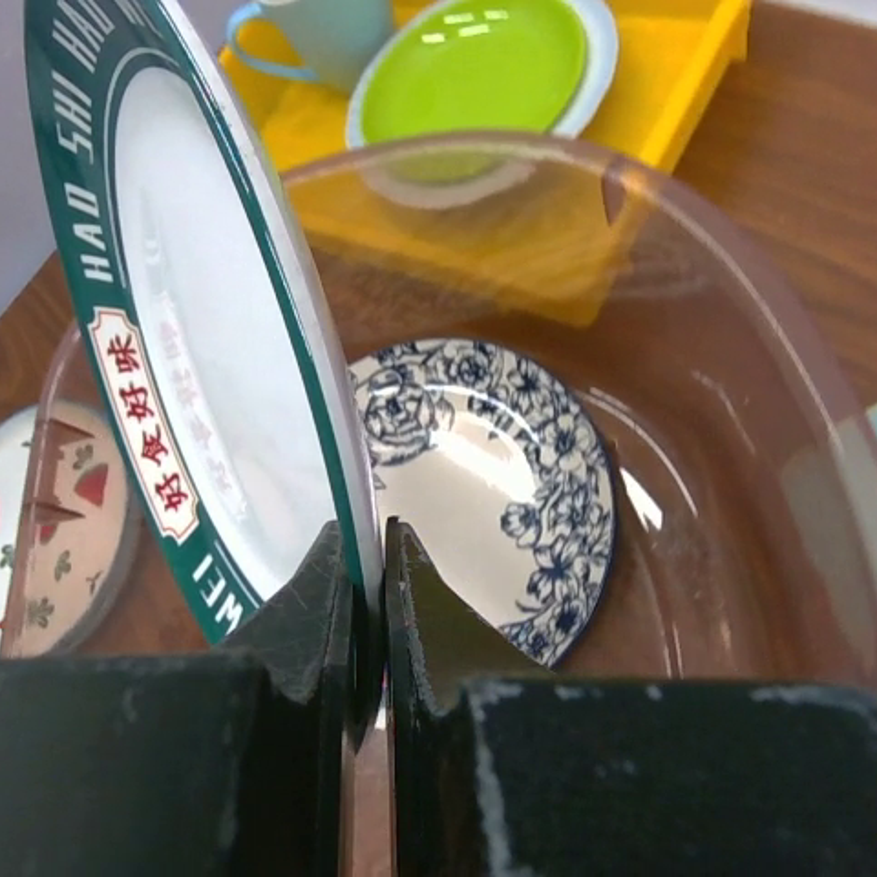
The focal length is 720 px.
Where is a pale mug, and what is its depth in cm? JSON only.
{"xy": [337, 35], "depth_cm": 49.8}
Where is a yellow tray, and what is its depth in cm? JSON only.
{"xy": [678, 44], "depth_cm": 43.8}
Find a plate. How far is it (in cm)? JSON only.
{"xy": [486, 452], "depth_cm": 39.4}
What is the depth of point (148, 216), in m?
0.21
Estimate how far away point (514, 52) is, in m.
0.46
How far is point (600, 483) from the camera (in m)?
0.35
